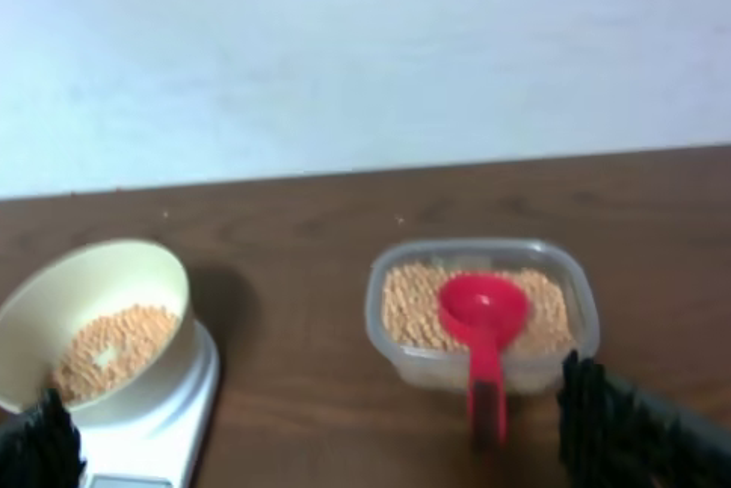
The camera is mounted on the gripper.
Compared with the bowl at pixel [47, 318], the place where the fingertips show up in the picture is lower.
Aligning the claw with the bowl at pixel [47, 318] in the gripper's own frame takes 22 centimeters to the left and 16 centimeters down.
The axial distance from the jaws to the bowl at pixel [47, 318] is 29 centimeters.
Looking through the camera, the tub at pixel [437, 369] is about 35 centimeters away.
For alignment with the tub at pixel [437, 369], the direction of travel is right.
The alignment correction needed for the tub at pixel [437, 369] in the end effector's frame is 10 centimeters to the right and 15 centimeters down.
